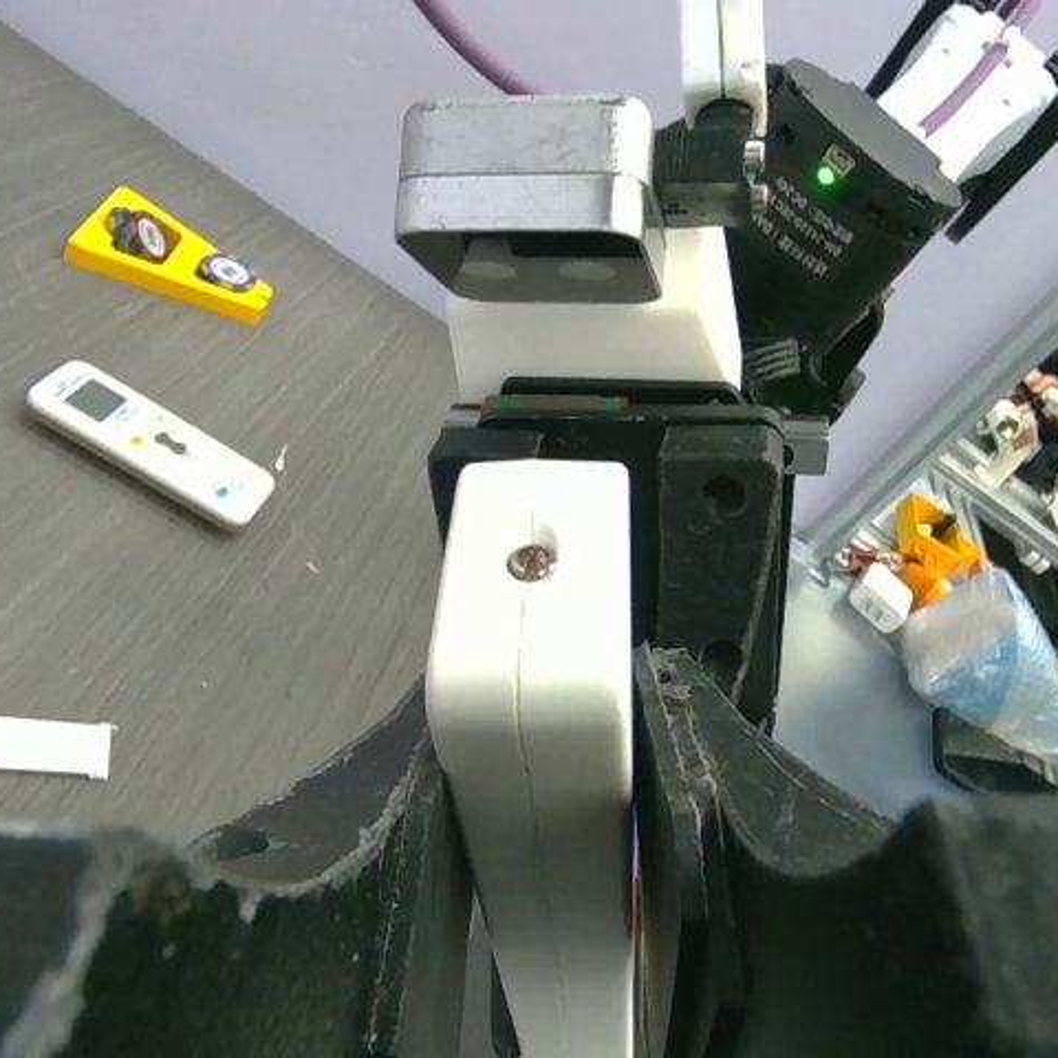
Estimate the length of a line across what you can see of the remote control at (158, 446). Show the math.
Real span ≈ 13.1 cm
Endpoints: (43, 380), (258, 505)
Span in the image = √((258 − 43)² + (505 − 380)²) = 249 px
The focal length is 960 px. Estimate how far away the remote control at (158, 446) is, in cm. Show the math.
Distance from the camera = focal length × real span ÷ span in the image = 960 × 13.1 ÷ 249 = 50.5 cm
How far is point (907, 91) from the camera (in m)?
0.40
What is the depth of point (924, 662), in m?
0.87
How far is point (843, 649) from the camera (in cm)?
86.1
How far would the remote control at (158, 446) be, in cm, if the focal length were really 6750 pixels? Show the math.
Distance from the camera = focal length × real span ÷ span in the image = 6750 × 13.1 ÷ 249 = 355.1 cm
